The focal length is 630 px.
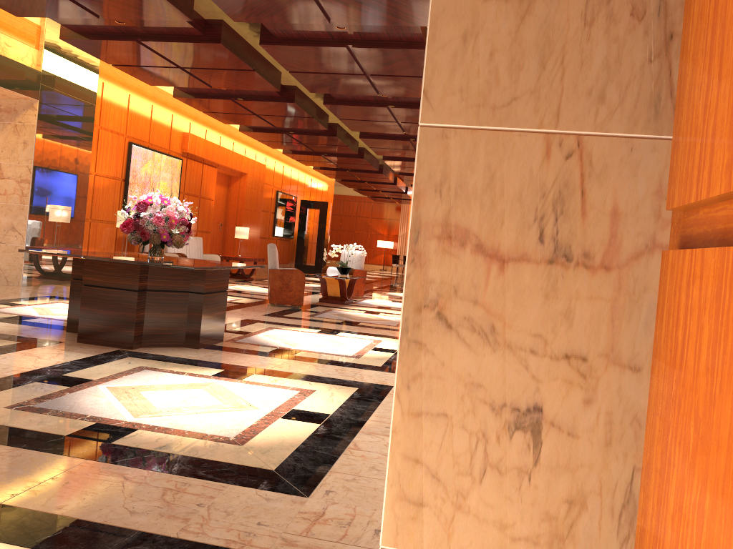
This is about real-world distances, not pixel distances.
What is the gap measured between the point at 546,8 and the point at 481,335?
455 millimetres

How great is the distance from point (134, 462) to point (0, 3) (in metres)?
6.14

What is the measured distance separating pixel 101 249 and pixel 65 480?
940 cm

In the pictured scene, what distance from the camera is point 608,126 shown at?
2.77ft

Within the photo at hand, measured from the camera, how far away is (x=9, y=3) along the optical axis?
6.80m

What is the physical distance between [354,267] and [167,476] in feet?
34.2

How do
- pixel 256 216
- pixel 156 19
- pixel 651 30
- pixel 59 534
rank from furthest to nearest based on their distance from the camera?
pixel 256 216
pixel 156 19
pixel 59 534
pixel 651 30

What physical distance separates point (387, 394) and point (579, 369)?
3743 millimetres

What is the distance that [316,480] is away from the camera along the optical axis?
2.73 m

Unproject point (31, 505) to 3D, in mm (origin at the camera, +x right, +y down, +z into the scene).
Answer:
(-1181, 907, 2239)

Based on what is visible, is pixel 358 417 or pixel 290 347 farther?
pixel 290 347

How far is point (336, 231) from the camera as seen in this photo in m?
33.4

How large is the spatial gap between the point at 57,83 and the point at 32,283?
9.98 feet

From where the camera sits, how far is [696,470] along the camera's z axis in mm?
590

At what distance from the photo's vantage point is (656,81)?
0.83m

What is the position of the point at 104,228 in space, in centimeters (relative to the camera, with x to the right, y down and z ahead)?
(-463, -37, 1122)

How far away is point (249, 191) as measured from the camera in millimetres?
17234

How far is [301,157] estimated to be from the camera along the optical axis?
16863 mm

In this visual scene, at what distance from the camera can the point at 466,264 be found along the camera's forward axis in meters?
0.87

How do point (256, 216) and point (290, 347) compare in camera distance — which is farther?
point (256, 216)

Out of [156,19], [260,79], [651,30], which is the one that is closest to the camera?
[651,30]

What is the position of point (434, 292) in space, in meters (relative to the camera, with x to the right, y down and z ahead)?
(0.10, 0.06, 0.88)
